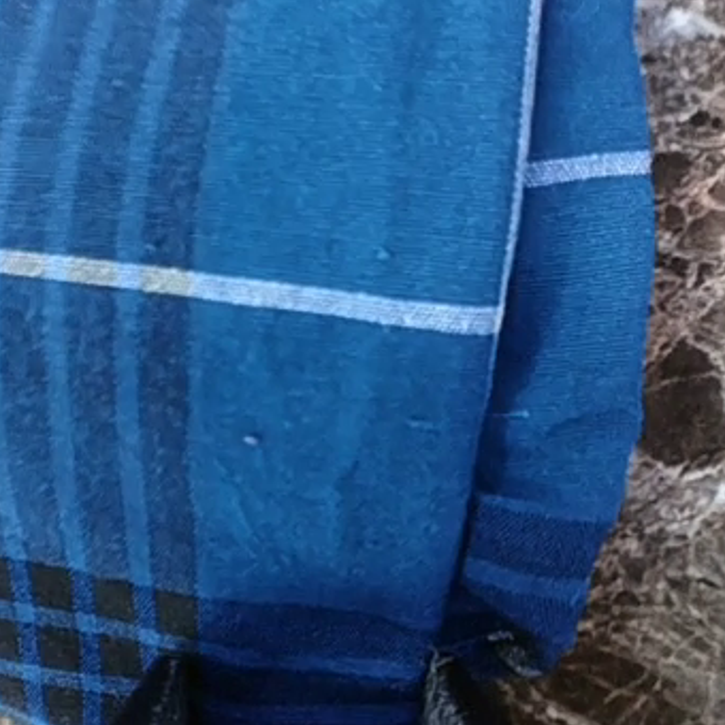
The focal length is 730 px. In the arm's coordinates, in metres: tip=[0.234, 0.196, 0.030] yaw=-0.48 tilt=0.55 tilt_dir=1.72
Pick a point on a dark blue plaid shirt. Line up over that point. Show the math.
Dark blue plaid shirt: at (148, 278)
Spot straight below the gripper: (305, 687)
Error right in the picture ≈ -0.014 m
Error up in the picture ≈ 0.057 m
Picture right, in the arm's axes = (cos(yaw), sin(yaw)) = (cos(-0.48), sin(-0.48)) = (0.887, -0.462)
Picture up, in the arm's axes = (-sin(yaw), cos(yaw)) = (0.462, 0.887)
Move = error right × picture right + error up × picture up = -0.014 × (0.887, -0.462) + 0.057 × (0.462, 0.887) = (0.014, 0.057) m
Goal = tip + move = (0.234, 0.196) + (0.014, 0.057) = (0.248, 0.253) m
Length of the move = √(0.014² + 0.057²) = 0.059 m
Lined up already (within 0.02 m)? 0.059 ≥ 0.02, so no
